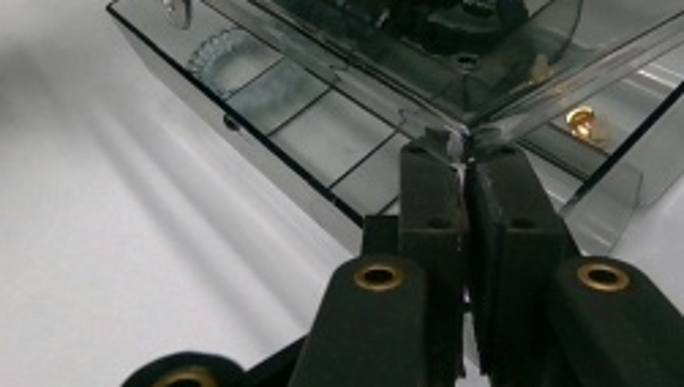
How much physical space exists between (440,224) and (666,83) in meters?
0.143

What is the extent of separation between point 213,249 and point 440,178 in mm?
125

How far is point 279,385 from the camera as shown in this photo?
65 millimetres

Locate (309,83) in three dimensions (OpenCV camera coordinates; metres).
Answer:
(-0.012, -0.043, 0.231)

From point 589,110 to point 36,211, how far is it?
20.1cm

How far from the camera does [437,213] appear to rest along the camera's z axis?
0.260 ft

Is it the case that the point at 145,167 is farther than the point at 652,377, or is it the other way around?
the point at 145,167

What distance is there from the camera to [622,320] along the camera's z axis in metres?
0.059

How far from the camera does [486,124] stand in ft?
0.298

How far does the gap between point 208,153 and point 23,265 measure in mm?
72

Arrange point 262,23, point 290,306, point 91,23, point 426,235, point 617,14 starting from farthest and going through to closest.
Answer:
point 91,23 > point 290,306 > point 262,23 > point 617,14 > point 426,235

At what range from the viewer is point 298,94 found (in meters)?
0.230

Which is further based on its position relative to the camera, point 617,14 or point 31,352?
point 31,352

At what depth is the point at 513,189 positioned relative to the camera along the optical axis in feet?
0.266

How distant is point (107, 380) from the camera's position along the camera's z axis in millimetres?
180

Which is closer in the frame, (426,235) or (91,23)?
(426,235)

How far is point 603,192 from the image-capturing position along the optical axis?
12.4cm

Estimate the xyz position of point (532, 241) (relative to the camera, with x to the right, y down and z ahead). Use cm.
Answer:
(2.4, 0.6, 7.2)

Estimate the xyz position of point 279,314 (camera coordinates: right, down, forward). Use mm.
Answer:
(-17, 35, 176)

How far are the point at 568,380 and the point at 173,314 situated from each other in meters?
0.142

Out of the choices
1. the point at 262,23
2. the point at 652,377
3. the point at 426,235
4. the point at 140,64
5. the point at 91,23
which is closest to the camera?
the point at 652,377

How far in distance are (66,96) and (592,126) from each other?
0.733ft

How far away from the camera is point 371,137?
0.206 meters
